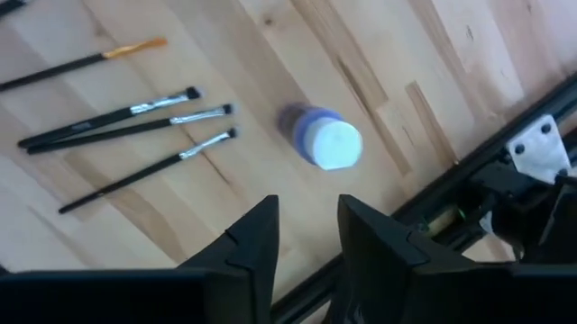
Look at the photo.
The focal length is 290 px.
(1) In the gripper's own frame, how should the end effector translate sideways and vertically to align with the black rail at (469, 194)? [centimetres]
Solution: 15.3 centimetres to the right; 6.6 centimetres down
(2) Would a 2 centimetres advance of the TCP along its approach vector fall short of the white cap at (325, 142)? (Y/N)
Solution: Y
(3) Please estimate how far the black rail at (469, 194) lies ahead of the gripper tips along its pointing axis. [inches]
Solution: about 5.4 inches
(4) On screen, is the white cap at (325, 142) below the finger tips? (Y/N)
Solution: N
